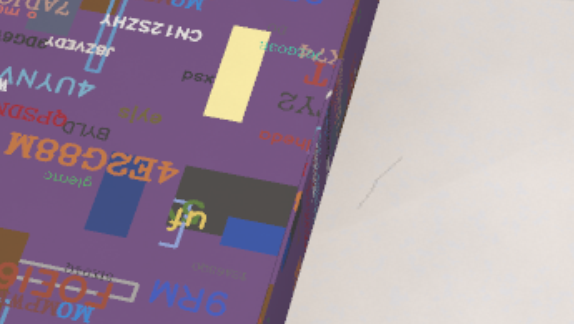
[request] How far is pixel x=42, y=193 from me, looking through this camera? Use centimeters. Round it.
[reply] ~55 centimeters
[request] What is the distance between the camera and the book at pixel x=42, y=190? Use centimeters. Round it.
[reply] ~56 centimeters
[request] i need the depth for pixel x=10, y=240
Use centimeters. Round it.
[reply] ~55 centimeters
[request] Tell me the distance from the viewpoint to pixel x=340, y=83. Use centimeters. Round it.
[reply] ~59 centimeters
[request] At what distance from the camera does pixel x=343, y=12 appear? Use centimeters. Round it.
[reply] ~59 centimeters
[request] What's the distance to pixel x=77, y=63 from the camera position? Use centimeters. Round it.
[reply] ~58 centimeters
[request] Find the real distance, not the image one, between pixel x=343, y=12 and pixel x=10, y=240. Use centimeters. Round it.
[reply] ~10 centimeters
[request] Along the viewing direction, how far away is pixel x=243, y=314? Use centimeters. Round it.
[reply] ~53 centimeters
